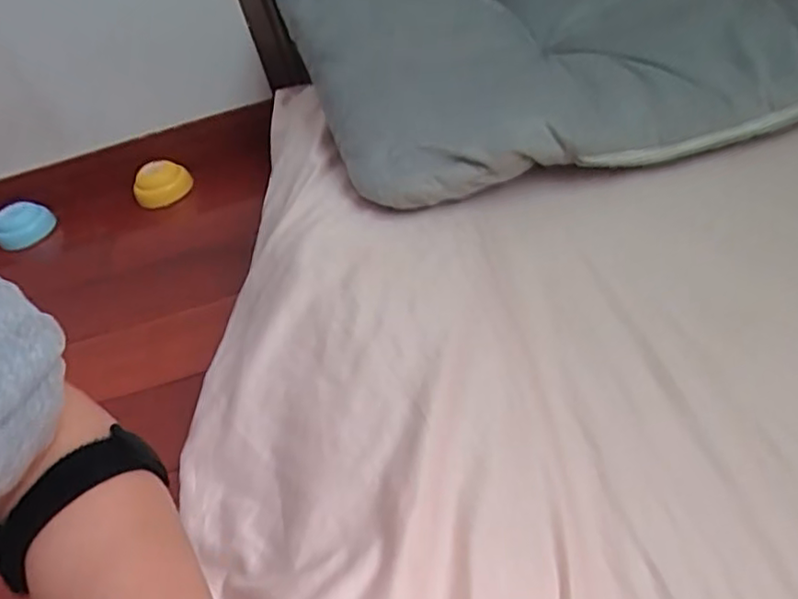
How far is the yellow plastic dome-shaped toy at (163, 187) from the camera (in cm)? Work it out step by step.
Edges: (133, 184), (193, 184)
Actual size: about 9.1 cm
Size in the image = 193 - 133 = 60 px
Focal length: about 650 px
Depth = focal length * actual size / size in the image = 650 * 9.1 / 60 = 98.6 cm
